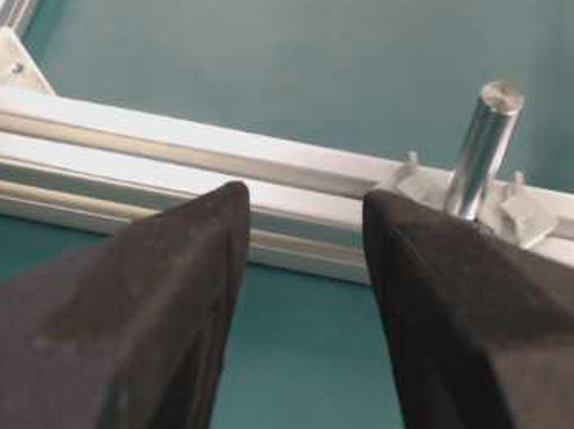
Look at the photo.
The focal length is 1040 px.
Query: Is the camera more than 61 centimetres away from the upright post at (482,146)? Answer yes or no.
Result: no
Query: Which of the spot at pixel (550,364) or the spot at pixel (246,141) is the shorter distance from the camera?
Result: spot at pixel (550,364)
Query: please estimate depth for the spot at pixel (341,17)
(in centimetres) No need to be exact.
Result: 41
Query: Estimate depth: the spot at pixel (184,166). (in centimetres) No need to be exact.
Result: 34
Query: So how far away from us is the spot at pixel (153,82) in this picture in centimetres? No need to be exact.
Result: 38
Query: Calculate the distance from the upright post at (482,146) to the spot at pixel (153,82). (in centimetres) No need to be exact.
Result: 14
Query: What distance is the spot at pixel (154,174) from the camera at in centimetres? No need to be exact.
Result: 33
